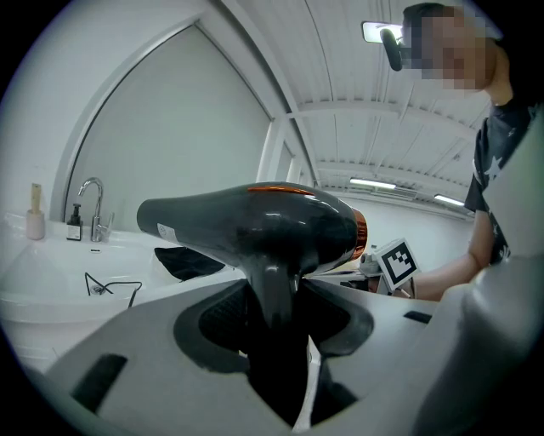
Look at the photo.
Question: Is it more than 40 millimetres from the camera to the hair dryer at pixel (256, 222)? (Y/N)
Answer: Y

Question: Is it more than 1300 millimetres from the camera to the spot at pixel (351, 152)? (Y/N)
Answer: Y

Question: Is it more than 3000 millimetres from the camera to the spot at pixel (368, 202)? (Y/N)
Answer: Y

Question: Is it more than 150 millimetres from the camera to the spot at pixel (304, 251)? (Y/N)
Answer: N

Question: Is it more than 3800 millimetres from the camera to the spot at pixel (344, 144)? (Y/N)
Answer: N

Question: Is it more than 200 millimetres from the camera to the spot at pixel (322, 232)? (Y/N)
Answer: N

